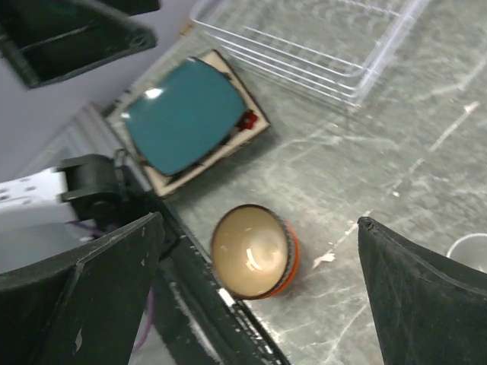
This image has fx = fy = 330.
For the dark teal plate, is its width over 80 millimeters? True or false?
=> True
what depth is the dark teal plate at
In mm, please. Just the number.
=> 541
